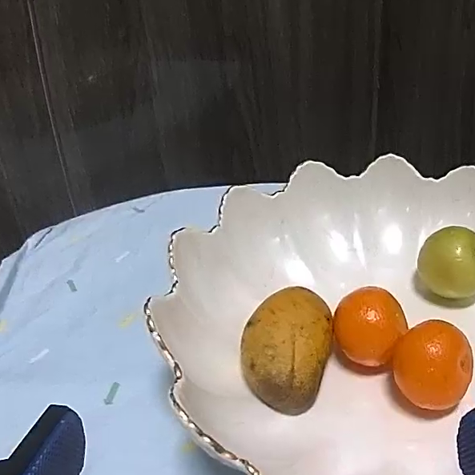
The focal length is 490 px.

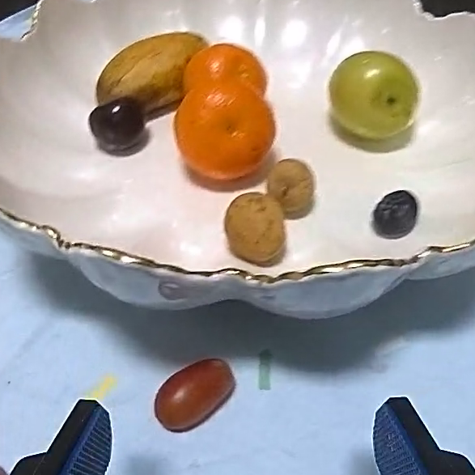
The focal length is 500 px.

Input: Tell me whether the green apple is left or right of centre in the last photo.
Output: right
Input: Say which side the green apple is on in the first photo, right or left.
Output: right
